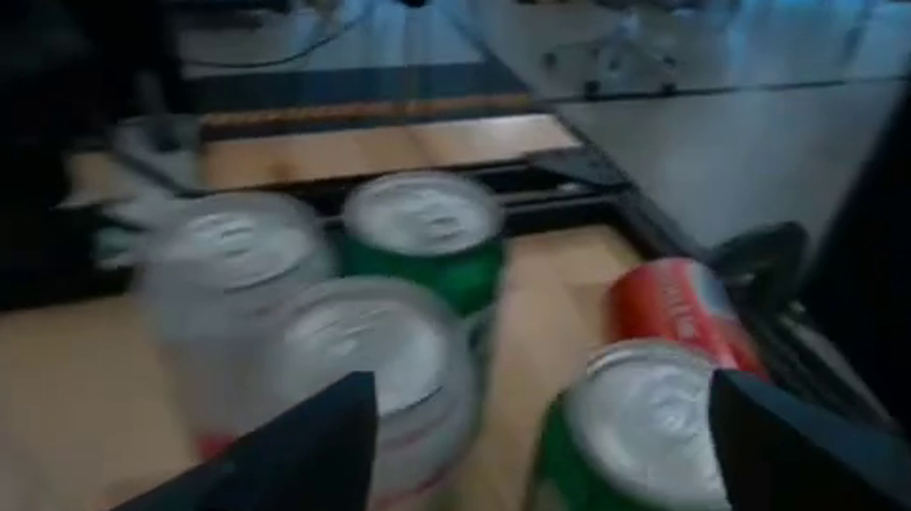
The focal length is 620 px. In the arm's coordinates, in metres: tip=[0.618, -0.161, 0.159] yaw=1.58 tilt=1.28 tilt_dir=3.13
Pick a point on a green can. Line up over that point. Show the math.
Green can: at (635, 466)
Where the gripper would land: below the image
Offset right in the image ~ 0.032 m
Offset up in the image ~ 0.020 m
Image right, in the arm's axes = (cos(yaw), sin(yaw)) = (cos(1.58), sin(1.58)) = (-0.009, 1.000)
Image up, in the arm's axes = (-sin(yaw), cos(yaw)) = (-1.000, -0.009)
Move = offset right * image right + offset up * image up = 0.032 * (-0.009, 1.000) + 0.020 * (-1.000, -0.009) = (-0.020, 0.032) m
Goal = tip + move = (0.618, -0.161) + (-0.020, 0.032) = (0.598, -0.129) m
Distance to move = sqrt((-0.020)**2 + 0.032**2) = 0.038 m
Lined up before moving (within 0.02 m)? 0.038 >= 0.02, so no
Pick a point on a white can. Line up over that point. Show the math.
White can: at (410, 443)
Where the gripper would land: below the image
Offset right in the image ~ -0.025 m
Offset up in the image ~ 0.030 m
Image right, in the arm's axes = (cos(yaw), sin(yaw)) = (cos(1.58), sin(1.58)) = (-0.009, 1.000)
Image up, in the arm's axes = (-sin(yaw), cos(yaw)) = (-1.000, -0.009)
Move = offset right * image right + offset up * image up = -0.025 * (-0.009, 1.000) + 0.030 * (-1.000, -0.009) = (-0.030, -0.025) m
Goal = tip + move = (0.618, -0.161) + (-0.030, -0.025) = (0.588, -0.186) m
Distance to move = sqrt((-0.030)**2 + (-0.025)**2) = 0.039 m
Lined up before moving (within 0.02 m)? 0.039 >= 0.02, so no
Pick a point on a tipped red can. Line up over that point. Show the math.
Tipped red can: at (678, 303)
Where the gripper would land: below the image
Offset right in the image ~ 0.091 m
Offset up in the image ~ 0.151 m
Image right, in the arm's axes = (cos(yaw), sin(yaw)) = (cos(1.58), sin(1.58)) = (-0.009, 1.000)
Image up, in the arm's axes = (-sin(yaw), cos(yaw)) = (-1.000, -0.009)
Move = offset right * image right + offset up * image up = 0.091 * (-0.009, 1.000) + 0.151 * (-1.000, -0.009) = (-0.152, 0.090) m
Goal = tip + move = (0.618, -0.161) + (-0.152, 0.090) = (0.466, -0.071) m
Distance to move = sqrt((-0.152)**2 + 0.090**2) = 0.177 m
Lined up before moving (within 0.02 m)? 0.177 >= 0.02, so no
